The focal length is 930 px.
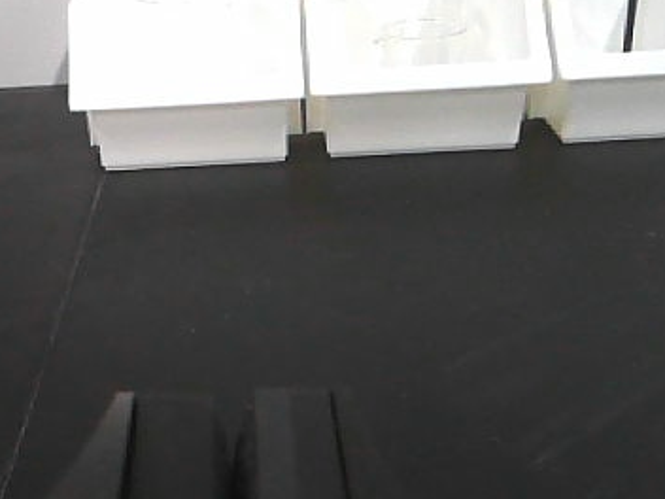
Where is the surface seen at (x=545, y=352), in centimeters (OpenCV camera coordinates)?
(9.5, 4.6, 43.8)

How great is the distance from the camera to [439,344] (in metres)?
0.44

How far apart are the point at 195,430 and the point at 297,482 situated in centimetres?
1.5

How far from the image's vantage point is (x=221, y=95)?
1.944 feet

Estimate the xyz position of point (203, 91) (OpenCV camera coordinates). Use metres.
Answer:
(-0.083, -0.101, 0.592)

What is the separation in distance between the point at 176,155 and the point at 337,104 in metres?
0.11

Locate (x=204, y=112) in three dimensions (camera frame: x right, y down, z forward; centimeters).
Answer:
(-8.4, -9.0, 60.8)

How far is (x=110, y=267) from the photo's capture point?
0.51 metres

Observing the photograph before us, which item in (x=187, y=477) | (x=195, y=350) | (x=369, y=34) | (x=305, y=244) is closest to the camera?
(x=187, y=477)

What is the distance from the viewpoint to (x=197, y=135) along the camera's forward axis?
0.62m

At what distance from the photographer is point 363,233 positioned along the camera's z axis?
54.3cm

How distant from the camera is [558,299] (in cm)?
47.7

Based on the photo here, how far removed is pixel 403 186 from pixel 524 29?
0.13 m

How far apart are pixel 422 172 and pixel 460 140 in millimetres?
45

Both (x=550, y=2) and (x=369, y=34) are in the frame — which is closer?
(x=550, y=2)

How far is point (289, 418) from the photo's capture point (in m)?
0.10

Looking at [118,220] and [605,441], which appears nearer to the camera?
[605,441]

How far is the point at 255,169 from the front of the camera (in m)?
0.63

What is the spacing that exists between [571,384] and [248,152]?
11.58 inches

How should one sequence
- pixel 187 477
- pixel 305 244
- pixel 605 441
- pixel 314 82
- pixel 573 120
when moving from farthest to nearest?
pixel 573 120
pixel 314 82
pixel 305 244
pixel 605 441
pixel 187 477

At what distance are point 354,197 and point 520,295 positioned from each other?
14.2cm

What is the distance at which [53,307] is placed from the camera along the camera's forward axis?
474mm
